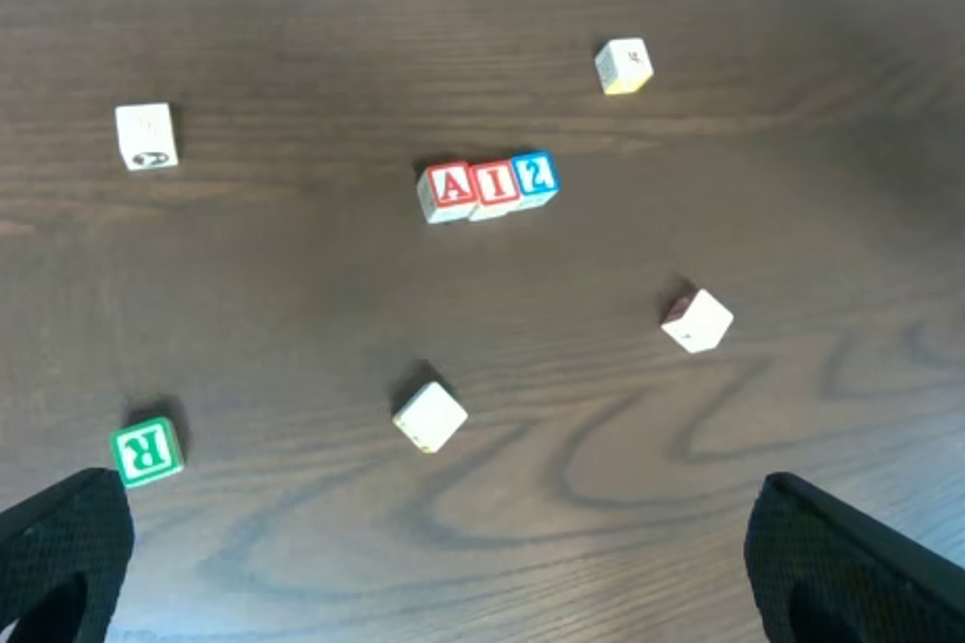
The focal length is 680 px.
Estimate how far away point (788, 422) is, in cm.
49.6
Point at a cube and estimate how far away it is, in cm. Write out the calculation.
Location: (700, 318)
Edges: (676, 302), (720, 341)
Size in the image = sqrt((720 - 676)^2 + (341 - 302)^2) = 59 px
Actual size ≈ 3.9 cm
Depth = focal length * actual size / size in the image = 680 * 3.9 / 59 = 44.9 cm
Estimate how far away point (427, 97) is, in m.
0.497
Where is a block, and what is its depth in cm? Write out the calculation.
Location: (431, 416)
Edges: (411, 437), (451, 397)
Size in the image = sqrt((451 - 411)^2 + (437 - 397)^2) = 57 px
Actual size ≈ 3.3 cm
Depth = focal length * actual size / size in the image = 680 * 3.3 / 57 = 39.4 cm
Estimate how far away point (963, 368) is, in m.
0.549
